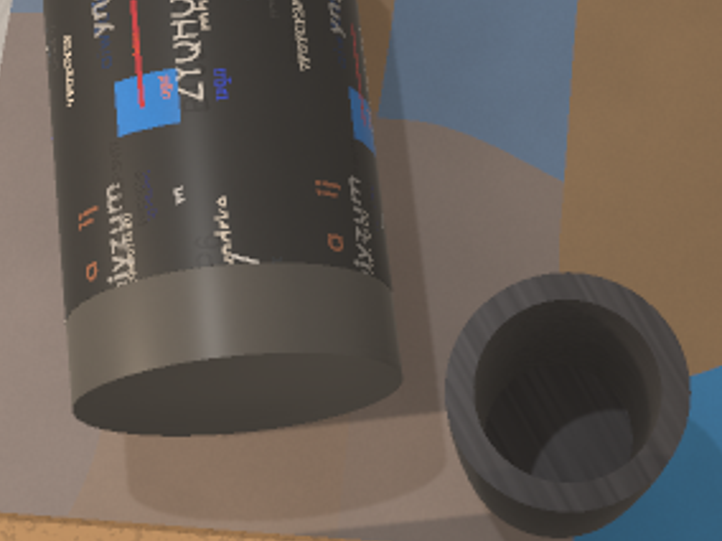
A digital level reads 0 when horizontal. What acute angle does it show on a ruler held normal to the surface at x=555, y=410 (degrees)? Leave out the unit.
90
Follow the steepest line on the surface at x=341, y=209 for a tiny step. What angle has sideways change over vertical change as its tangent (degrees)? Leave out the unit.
39
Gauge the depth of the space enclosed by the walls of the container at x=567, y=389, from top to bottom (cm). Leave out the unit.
3.9
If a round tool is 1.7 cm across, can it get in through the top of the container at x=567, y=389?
yes
